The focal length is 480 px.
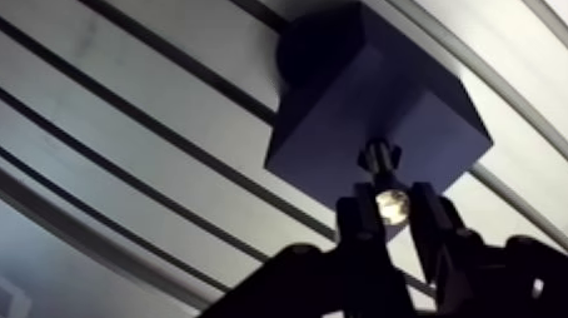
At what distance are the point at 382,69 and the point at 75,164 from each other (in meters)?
0.23

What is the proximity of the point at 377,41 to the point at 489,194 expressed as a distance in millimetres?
158

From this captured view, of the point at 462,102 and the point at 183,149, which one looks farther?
the point at 183,149

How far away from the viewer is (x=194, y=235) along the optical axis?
34.2cm

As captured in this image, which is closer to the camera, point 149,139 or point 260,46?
point 260,46

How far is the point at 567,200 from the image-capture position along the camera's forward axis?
29.2 cm

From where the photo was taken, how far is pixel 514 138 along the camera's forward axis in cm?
27.2

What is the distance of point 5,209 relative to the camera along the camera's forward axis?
0.34m

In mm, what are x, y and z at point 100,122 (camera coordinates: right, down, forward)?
(-120, -24, 298)

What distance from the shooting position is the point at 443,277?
133 mm

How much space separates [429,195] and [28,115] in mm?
275

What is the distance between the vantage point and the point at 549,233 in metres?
0.31

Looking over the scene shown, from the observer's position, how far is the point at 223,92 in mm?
281

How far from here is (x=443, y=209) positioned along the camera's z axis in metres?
0.15

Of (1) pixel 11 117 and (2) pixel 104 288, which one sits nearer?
(1) pixel 11 117

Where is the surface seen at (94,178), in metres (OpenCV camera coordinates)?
(-0.135, 0.014, 0.324)

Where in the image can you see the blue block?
(368, 103)

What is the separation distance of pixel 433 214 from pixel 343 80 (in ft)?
0.23
